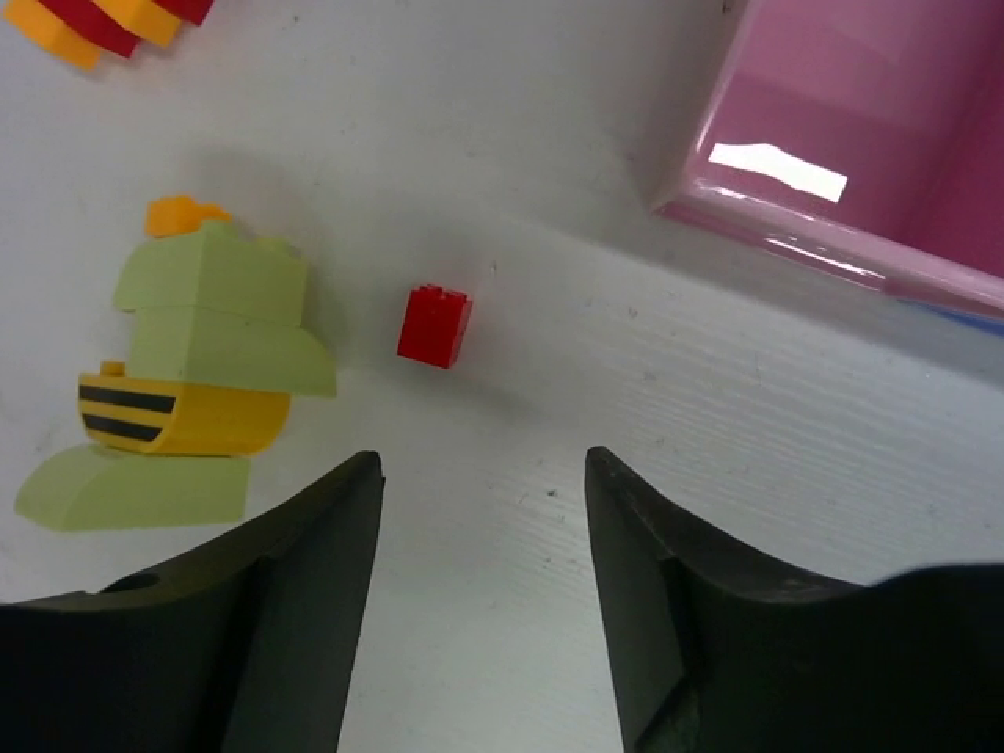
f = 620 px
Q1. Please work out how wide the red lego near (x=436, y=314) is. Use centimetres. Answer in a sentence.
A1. Edge to edge, the red lego near (x=436, y=314) spans 1.8 centimetres.

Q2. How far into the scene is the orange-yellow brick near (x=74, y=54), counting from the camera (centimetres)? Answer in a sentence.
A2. The distance between the lens and the orange-yellow brick near (x=74, y=54) is 17.5 centimetres.

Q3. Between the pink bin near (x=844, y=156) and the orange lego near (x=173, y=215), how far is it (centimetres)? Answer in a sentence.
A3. The distance of the orange lego near (x=173, y=215) from the pink bin near (x=844, y=156) is about 18.1 centimetres.

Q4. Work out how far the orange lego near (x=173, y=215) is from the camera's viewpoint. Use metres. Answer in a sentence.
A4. The orange lego near (x=173, y=215) is at a depth of 0.164 metres.

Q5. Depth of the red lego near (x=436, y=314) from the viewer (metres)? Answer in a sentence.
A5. The red lego near (x=436, y=314) sits 0.179 metres from the camera.

